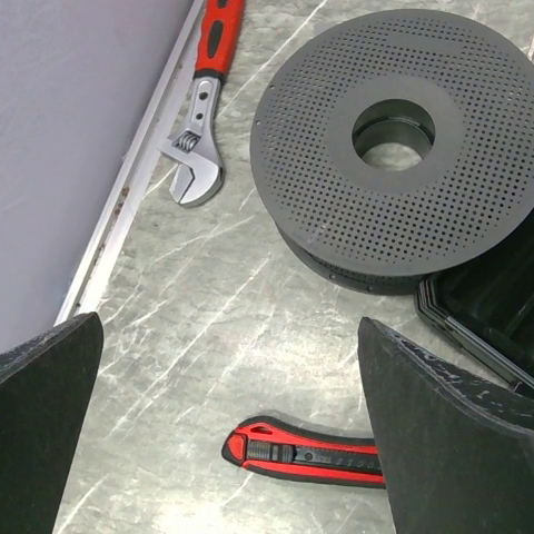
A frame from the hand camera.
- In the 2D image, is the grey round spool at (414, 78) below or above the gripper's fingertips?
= above
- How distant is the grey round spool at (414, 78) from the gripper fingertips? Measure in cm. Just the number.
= 26.5
